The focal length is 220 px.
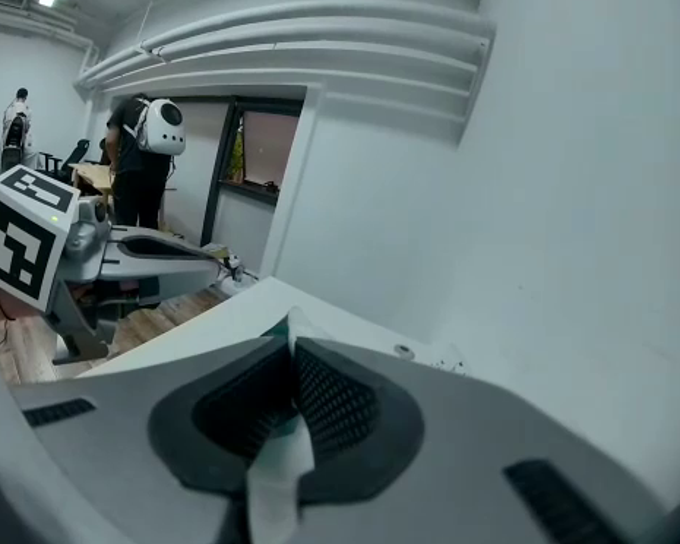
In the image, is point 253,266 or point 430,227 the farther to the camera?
point 253,266

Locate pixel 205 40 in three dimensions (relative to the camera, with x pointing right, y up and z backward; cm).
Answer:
(-89.2, 163.2, -82.4)

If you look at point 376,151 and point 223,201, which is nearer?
point 376,151

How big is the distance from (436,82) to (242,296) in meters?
1.585

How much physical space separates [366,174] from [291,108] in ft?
2.932

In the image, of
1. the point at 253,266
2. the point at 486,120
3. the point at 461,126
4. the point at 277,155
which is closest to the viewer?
the point at 486,120

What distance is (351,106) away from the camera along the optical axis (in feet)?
3.885

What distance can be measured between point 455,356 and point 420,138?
1228 mm

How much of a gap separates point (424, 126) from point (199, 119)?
2.154m

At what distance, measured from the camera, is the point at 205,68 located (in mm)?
1206

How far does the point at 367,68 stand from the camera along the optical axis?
1074 millimetres

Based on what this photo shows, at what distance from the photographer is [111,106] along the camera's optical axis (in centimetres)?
145.2

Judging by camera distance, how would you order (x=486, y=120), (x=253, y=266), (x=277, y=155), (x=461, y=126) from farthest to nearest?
(x=253, y=266) > (x=277, y=155) > (x=461, y=126) > (x=486, y=120)

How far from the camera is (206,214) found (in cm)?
185.9

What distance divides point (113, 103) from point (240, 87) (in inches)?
97.34

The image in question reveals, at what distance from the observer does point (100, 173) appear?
1229 millimetres

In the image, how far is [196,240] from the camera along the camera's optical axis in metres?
2.015

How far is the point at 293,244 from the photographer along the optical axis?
1.569 meters

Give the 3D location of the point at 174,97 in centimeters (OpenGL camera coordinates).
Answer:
(-186.2, 198.6, -156.0)

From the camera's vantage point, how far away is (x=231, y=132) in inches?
62.54

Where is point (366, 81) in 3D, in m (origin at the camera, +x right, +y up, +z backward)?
(0.229, 1.208, -1.110)

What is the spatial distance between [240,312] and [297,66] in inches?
66.10

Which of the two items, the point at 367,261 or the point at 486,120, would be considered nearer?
the point at 486,120
